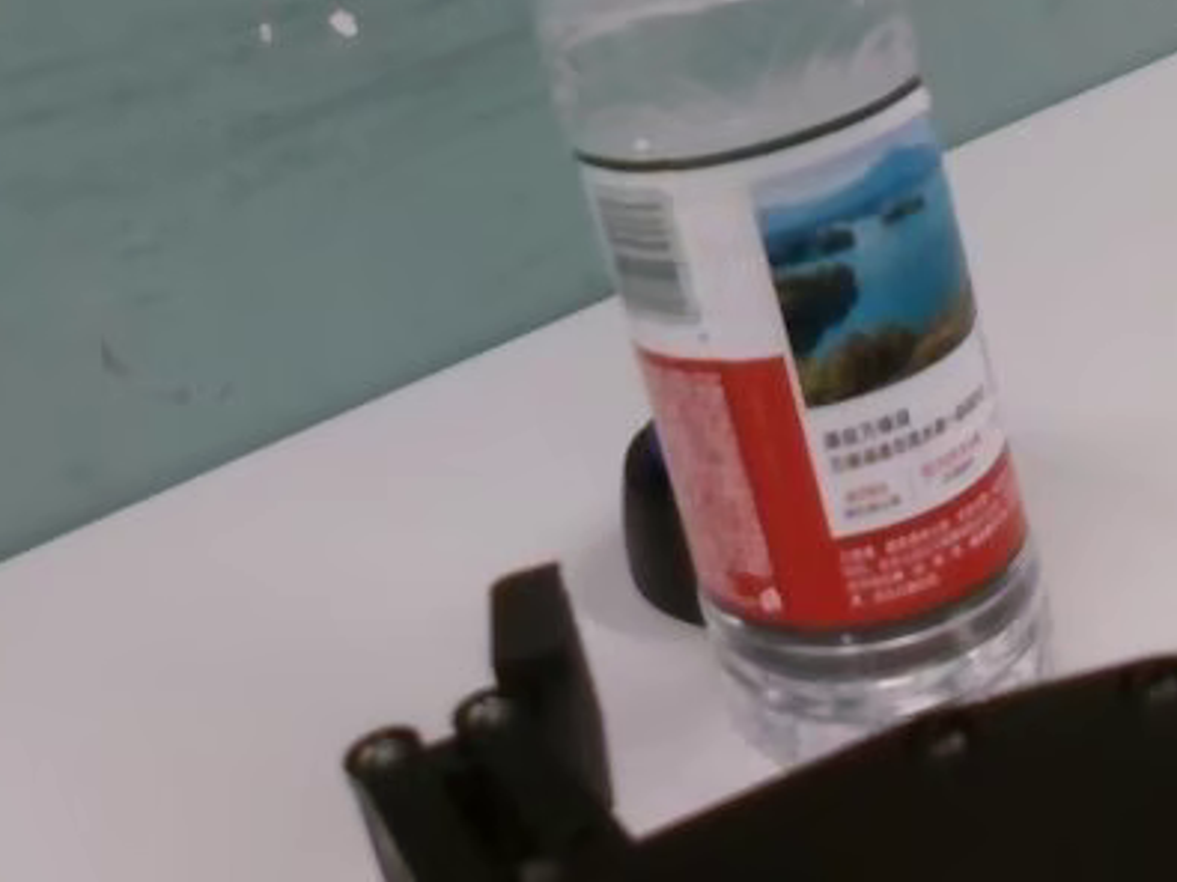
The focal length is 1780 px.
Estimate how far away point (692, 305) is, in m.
0.305
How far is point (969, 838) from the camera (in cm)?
13.3
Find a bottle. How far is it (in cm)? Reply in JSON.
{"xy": [725, 25], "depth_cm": 28.7}
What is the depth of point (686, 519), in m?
0.335
